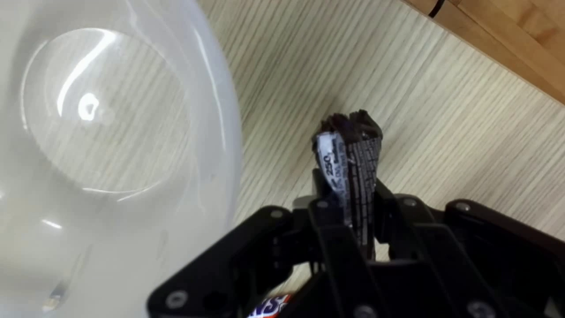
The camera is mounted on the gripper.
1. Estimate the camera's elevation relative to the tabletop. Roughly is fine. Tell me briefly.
It's 20 centimetres up.
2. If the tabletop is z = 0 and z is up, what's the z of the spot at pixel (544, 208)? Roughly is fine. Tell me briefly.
It's 0 centimetres up.
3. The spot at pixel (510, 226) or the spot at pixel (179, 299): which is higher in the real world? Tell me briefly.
The spot at pixel (179, 299) is higher.
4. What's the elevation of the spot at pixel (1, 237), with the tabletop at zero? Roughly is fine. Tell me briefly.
It's 0 centimetres up.
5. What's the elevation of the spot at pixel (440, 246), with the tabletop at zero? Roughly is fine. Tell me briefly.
Its height is 12 centimetres.
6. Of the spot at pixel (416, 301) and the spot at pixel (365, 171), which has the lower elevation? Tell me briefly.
It's the spot at pixel (365, 171).
